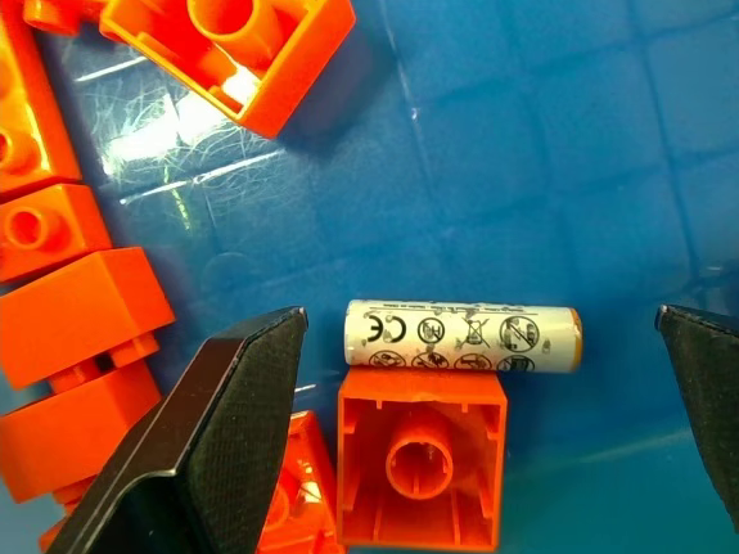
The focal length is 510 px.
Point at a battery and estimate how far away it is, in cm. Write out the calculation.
Pixel: (390, 334)
Edge pixels: (344, 332), (581, 340)
Apparent size = sqrt((581 - 344)^2 + (340 - 332)^2) = 237 px
True size: about 4.9 cm
Depth = focal length * true size / apparent size = 510 * 4.9 / 237 = 10.5 cm
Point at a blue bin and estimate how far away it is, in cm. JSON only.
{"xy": [593, 142], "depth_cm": 11.0}
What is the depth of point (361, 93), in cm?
10.8
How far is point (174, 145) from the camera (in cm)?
11.0
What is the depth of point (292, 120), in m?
0.11
